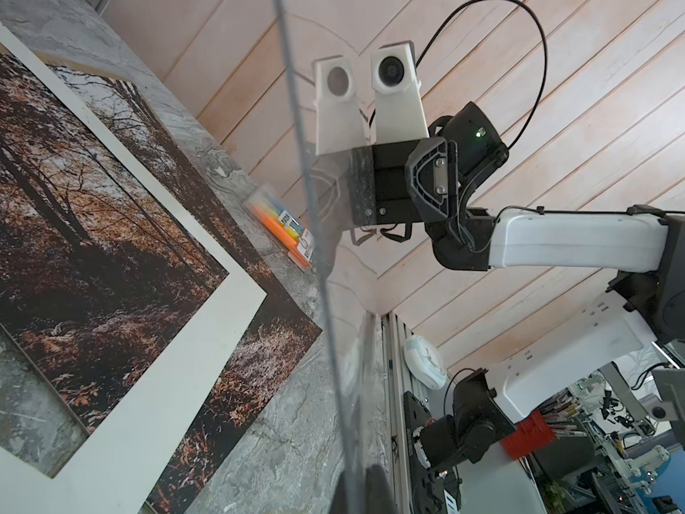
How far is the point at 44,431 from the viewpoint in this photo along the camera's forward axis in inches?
8.76

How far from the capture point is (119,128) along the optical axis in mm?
443

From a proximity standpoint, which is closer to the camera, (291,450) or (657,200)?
(291,450)

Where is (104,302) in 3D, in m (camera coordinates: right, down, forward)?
(-0.185, 0.034, 0.298)

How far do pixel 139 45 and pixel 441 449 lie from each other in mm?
756

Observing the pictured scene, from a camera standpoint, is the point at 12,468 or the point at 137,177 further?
the point at 137,177

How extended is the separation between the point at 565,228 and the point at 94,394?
17.90 inches

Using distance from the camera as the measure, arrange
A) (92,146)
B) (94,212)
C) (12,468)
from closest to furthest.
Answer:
(12,468), (94,212), (92,146)

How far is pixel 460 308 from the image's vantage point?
811 mm

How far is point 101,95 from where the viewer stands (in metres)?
0.45

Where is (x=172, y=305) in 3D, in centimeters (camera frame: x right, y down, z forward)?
(-15.5, 4.3, 34.8)

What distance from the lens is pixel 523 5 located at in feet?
1.91

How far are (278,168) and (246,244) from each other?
25.4 centimetres

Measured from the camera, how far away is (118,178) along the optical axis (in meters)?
0.39

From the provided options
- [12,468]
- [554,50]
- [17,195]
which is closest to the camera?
[12,468]

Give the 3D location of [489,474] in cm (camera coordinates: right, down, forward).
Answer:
(29.2, 40.4, 70.0)

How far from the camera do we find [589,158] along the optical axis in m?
0.67

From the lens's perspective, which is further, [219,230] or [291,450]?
[219,230]

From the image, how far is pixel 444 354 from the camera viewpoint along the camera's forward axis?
0.86 meters

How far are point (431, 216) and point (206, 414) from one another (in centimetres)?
24.4

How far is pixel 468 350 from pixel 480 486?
283mm

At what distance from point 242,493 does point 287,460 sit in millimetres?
62

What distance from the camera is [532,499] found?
81.8 cm
